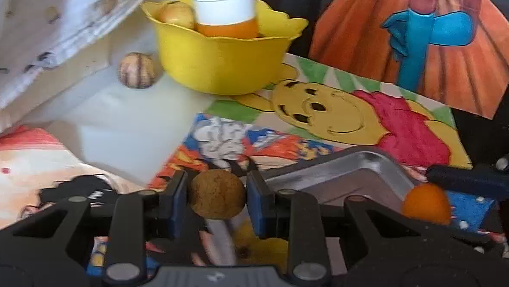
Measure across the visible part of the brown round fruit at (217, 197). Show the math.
Real size ≈ 2.4 cm
Opposite edges: (217, 169), (217, 219)
Size in pixels = 219 − 169 = 50 px
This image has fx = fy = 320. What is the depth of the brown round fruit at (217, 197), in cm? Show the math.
Distance = focal length × real size ÷ size in pixels = 320 × 2.4 ÷ 50 = 15.4 cm
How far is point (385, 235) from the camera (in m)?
0.081
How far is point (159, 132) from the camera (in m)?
0.344
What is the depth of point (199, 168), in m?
0.299
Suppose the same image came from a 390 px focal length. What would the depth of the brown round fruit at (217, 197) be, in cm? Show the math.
Distance = focal length × real size ÷ size in pixels = 390 × 2.4 ÷ 50 = 18.7 cm
